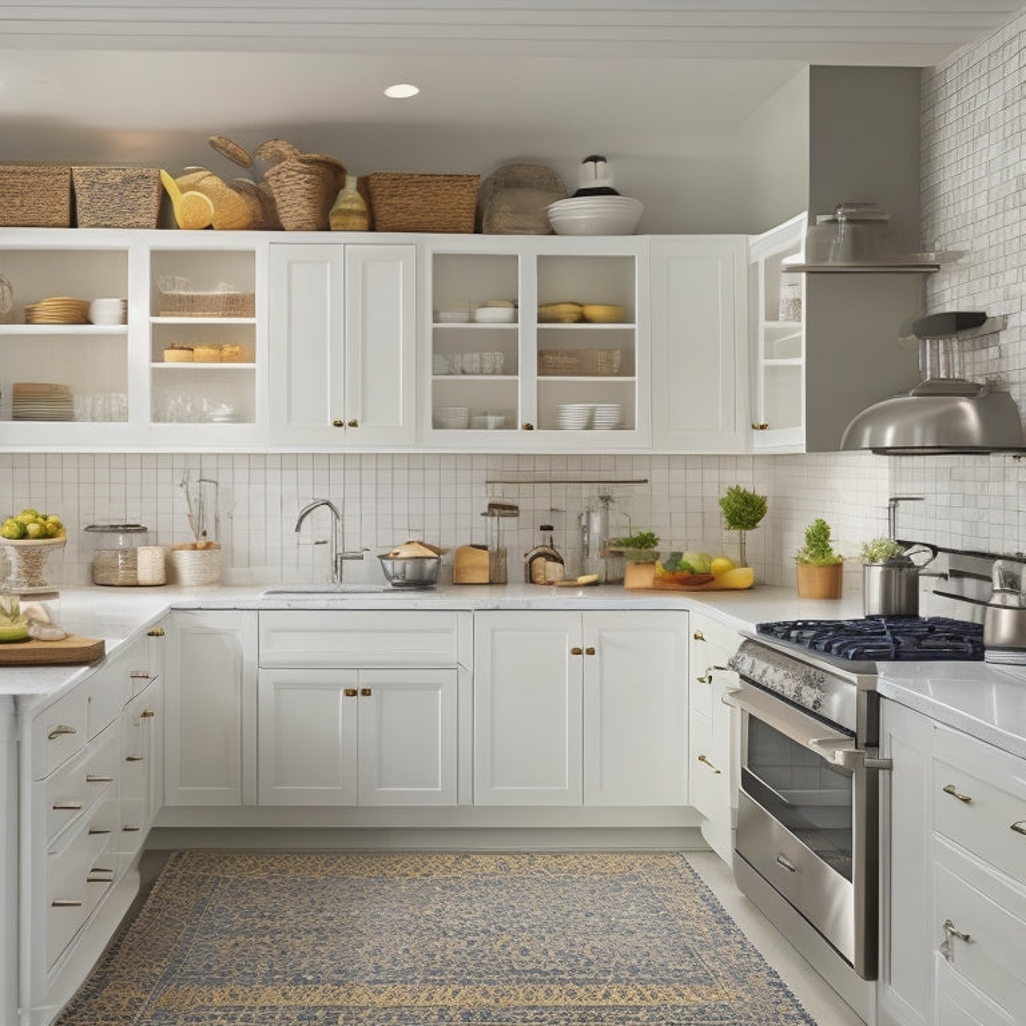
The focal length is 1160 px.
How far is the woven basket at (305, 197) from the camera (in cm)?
443.4
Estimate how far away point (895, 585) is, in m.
3.369
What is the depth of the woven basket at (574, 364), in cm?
454.7
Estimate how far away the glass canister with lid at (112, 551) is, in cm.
464.8
